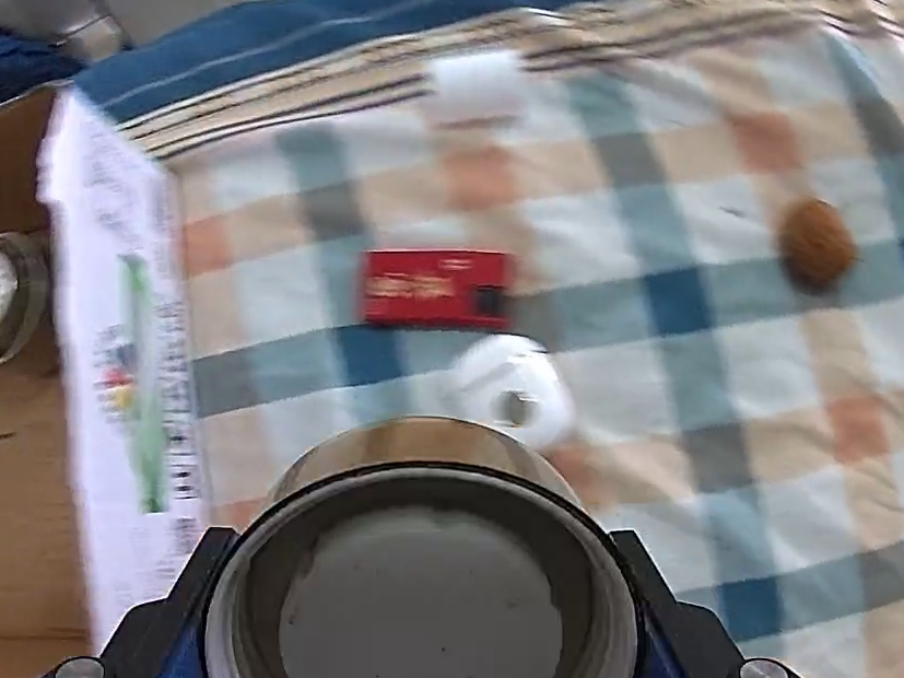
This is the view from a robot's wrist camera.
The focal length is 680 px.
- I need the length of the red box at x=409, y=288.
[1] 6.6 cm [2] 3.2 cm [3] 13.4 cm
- [1] 6.6 cm
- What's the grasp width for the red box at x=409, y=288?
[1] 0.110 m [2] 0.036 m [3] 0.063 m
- [2] 0.036 m
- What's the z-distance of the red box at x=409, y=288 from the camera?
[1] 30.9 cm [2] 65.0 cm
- [1] 30.9 cm
